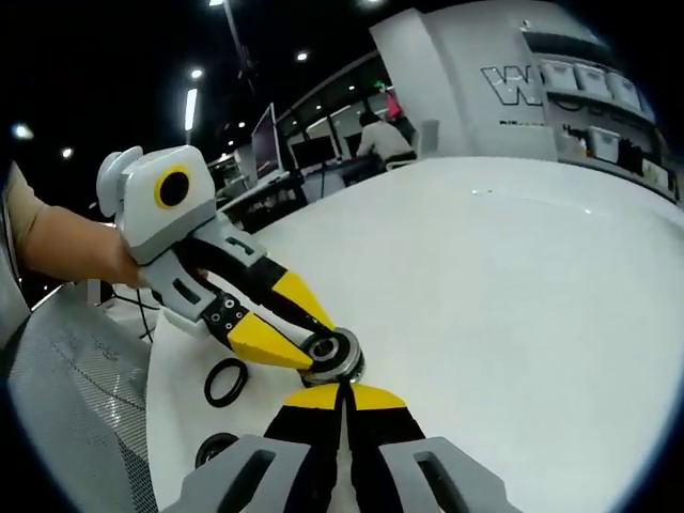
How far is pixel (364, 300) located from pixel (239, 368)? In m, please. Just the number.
0.119
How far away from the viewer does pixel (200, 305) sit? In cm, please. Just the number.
11.3
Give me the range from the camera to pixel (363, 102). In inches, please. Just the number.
111.2
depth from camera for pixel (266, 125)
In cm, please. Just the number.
59.0
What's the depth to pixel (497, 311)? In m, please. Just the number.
0.132
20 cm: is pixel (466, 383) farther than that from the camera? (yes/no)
no
